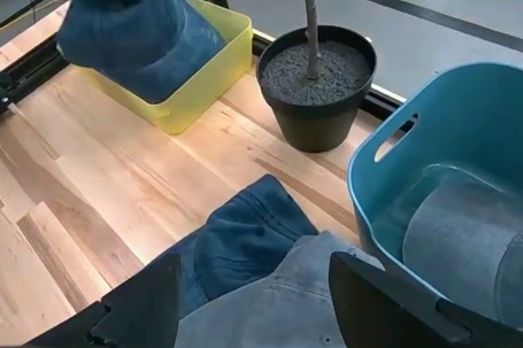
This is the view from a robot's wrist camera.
Before approaching the potted plant at column 317, row 62, how far must I move horizontally and vertically to be lined up? In centimetres, please. Round it.
=> 8 to the right; 6 up
What lateral offset do the fingertips have to make up to be aligned with the blue bin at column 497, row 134? In centimetres, please. Round it.
=> 24 to the right
The blue bin: still ahead of the fingertips after they advance 10 cm in the direction they face?
=> Yes.
how far forward along the gripper's axis is the potted plant at column 317, row 62 relative to the finger tips
In centimetres, please. Round it.
=> 31
